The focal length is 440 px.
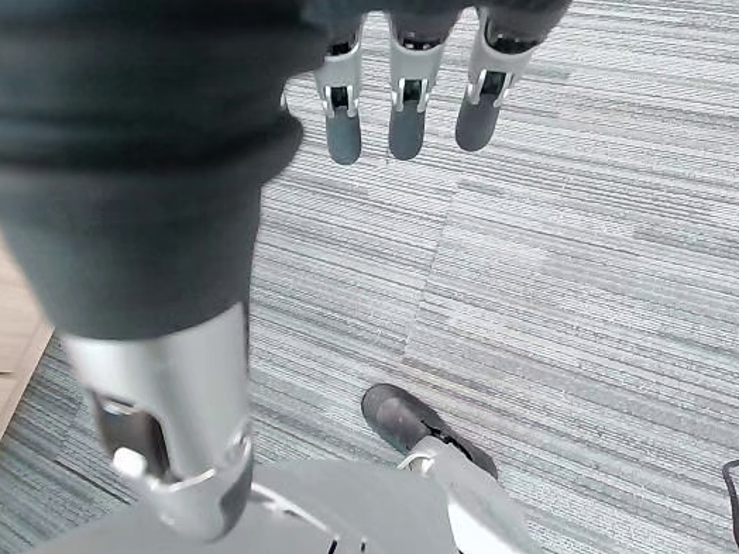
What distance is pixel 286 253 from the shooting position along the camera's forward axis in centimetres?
63.4

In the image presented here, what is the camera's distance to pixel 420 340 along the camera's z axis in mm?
577

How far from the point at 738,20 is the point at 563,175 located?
310 mm

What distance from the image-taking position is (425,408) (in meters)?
0.538

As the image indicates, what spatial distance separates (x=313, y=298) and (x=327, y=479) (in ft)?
1.375

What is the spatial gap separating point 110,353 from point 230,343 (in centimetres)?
1.7

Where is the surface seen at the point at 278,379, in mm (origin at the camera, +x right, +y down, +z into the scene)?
(-123, 139, 587)

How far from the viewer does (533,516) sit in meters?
0.513

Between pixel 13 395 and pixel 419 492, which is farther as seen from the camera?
pixel 13 395

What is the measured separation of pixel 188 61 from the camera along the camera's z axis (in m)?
0.045

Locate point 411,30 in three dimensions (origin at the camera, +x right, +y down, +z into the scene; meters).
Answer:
(0.012, -0.072, 0.133)

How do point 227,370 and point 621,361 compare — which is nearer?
point 227,370

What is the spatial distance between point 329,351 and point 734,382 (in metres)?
0.446

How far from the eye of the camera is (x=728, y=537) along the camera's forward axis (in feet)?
1.610

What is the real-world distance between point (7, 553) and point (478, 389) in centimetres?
66.6

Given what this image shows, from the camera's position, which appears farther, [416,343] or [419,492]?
[416,343]

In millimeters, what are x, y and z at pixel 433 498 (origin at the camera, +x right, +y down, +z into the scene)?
(36, 127, 263)

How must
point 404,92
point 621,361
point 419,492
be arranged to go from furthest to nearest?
point 621,361 → point 419,492 → point 404,92

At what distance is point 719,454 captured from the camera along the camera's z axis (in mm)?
510

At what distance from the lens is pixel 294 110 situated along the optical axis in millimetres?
704

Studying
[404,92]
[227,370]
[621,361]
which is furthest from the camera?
[621,361]

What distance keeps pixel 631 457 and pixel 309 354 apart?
0.378 m

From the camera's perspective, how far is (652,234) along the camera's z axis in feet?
1.897
